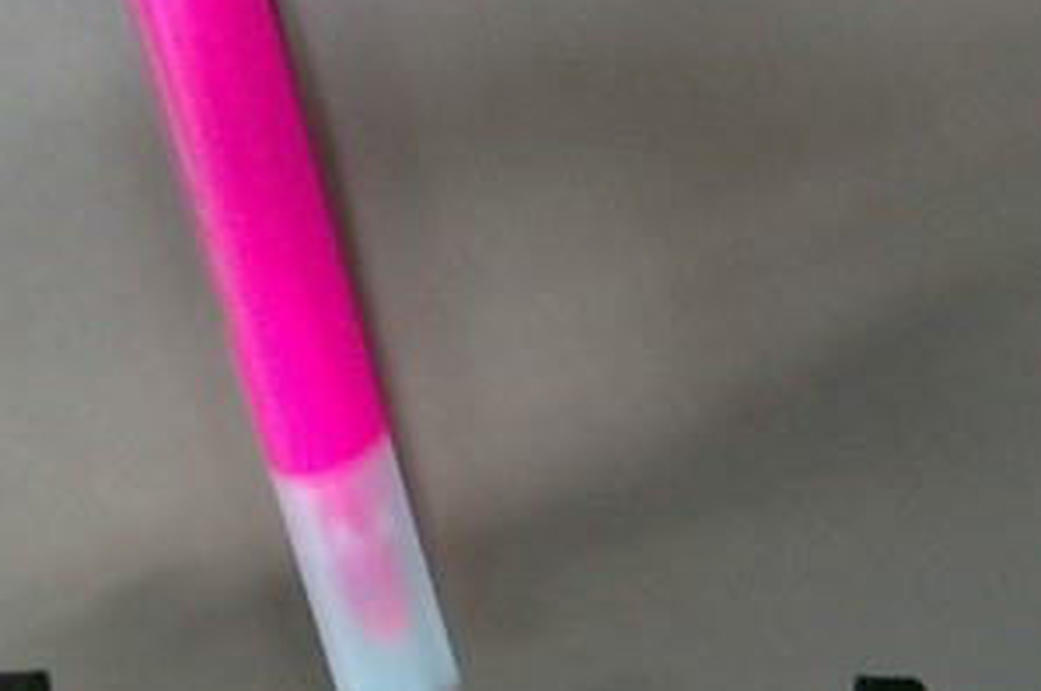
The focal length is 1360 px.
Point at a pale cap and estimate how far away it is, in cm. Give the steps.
Pixel: (368, 619)
Edges: (314, 612), (431, 578)
Span in pixels = sqrt((431 - 314)^2 + (612 - 578)^2) = 122 px
Physical span: about 1.5 cm
Distance from the camera = focal length * physical span / span in pixels = 1360 * 1.5 / 122 = 16.7 cm
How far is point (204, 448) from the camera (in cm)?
16.9
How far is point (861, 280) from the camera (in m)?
0.165
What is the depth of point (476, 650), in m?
0.176
